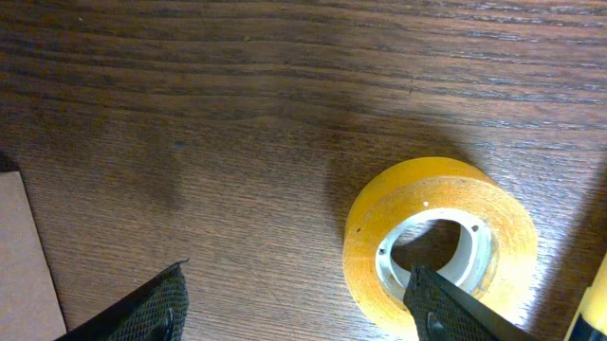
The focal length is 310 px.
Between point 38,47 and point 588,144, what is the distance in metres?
0.186

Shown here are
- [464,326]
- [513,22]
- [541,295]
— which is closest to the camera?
[464,326]

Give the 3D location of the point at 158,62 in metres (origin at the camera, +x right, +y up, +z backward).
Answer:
(-0.048, 0.037, -0.104)

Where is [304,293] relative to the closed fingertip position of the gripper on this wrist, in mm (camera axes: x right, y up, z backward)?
(2, -14, -26)

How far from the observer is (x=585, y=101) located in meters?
0.090

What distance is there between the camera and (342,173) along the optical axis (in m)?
0.106

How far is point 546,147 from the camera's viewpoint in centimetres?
9.5

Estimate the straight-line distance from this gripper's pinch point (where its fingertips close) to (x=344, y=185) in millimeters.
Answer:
35

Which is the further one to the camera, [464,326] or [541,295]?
[541,295]

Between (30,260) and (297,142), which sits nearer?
(297,142)

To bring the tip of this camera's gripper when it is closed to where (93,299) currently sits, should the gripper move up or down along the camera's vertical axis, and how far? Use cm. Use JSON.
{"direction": "down", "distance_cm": 2.4}

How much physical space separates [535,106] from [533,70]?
1.1 centimetres

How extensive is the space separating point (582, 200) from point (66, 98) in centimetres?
18.1

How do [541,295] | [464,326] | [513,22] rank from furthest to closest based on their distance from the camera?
[541,295] > [513,22] > [464,326]

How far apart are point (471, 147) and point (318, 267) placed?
68mm

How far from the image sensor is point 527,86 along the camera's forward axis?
91 mm

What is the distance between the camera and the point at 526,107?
0.093m

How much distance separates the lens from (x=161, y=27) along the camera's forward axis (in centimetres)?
10.1

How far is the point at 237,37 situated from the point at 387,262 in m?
0.086

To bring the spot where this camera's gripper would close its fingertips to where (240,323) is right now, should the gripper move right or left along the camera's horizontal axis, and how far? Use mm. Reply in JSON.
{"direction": "left", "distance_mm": 25}

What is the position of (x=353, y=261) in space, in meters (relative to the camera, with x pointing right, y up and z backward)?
(0.016, -0.029, -0.095)

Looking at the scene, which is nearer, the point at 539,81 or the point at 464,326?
the point at 464,326

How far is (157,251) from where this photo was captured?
0.126 metres

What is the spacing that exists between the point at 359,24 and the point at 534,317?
0.120 m

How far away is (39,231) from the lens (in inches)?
5.18

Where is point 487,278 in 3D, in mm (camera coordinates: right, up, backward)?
(55, -32, -90)

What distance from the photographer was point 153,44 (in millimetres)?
103
